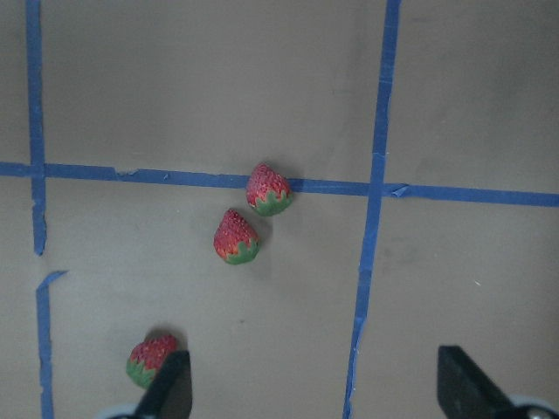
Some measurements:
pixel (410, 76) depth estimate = 28 centimetres
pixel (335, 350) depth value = 32 centimetres
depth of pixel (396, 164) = 29 centimetres
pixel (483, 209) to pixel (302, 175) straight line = 14 centimetres
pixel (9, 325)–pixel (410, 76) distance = 35 centimetres
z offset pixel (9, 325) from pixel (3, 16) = 4 centimetres
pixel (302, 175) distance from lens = 29 centimetres
